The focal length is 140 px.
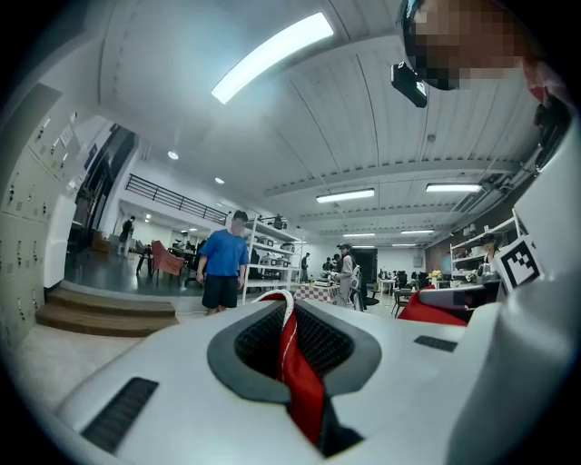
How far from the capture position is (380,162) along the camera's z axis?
2.00 meters

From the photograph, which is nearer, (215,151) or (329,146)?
(329,146)

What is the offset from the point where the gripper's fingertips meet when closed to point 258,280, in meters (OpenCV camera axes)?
(-0.738, 1.128, 3.094)

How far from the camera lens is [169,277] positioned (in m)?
2.73

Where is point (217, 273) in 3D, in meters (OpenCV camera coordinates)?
(-0.756, 0.450, 1.341)

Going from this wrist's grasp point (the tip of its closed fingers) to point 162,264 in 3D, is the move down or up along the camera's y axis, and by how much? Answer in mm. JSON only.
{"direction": "down", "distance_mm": 598}

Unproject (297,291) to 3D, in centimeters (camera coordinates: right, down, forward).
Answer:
(17.0, 111.0, 244.4)

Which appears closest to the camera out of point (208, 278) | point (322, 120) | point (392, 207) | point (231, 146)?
point (208, 278)

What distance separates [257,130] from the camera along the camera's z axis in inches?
68.71

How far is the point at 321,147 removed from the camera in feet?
6.44

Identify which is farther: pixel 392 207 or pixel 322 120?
pixel 392 207

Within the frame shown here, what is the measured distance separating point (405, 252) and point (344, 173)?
565.3 centimetres

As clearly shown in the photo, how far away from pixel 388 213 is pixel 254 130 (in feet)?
13.22

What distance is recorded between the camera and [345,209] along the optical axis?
4034 mm

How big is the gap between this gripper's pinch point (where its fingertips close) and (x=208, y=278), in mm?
1555

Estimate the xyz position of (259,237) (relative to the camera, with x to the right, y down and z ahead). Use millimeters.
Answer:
(-624, 122, 2909)

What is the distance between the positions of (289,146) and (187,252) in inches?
138.10

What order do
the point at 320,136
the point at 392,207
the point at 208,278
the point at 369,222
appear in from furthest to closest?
the point at 369,222
the point at 392,207
the point at 320,136
the point at 208,278

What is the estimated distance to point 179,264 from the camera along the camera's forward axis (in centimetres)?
245.4

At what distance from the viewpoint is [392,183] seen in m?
2.45

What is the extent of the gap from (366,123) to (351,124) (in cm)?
19.9

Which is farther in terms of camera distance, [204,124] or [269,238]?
[269,238]

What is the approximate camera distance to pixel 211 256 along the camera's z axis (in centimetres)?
138.0

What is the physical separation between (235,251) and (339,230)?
488.2 centimetres

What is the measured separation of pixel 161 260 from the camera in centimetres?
209.2

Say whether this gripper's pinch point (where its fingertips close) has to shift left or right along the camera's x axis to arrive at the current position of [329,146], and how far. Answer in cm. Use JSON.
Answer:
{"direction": "right", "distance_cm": 64.0}

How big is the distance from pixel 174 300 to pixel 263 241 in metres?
2.02
